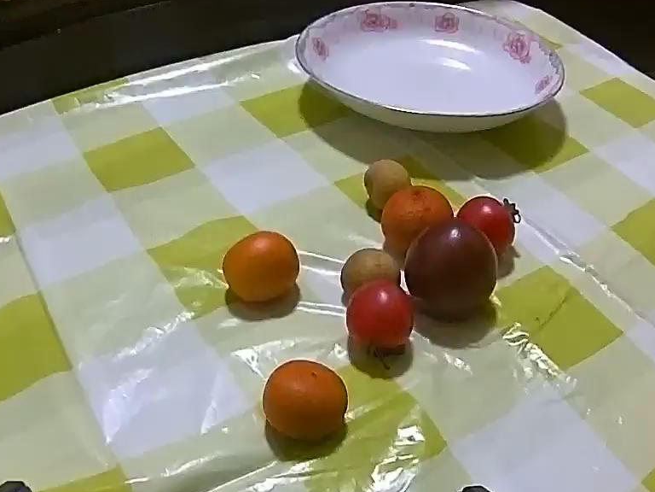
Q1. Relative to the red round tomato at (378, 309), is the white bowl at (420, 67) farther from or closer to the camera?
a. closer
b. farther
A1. b

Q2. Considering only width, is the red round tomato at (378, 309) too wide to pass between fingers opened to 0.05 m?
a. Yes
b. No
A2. b

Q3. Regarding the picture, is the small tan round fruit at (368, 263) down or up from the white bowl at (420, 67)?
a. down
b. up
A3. a

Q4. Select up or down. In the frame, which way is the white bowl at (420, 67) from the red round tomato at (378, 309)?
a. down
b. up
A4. b

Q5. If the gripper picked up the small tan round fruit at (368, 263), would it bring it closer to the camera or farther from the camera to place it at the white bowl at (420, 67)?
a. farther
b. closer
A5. a

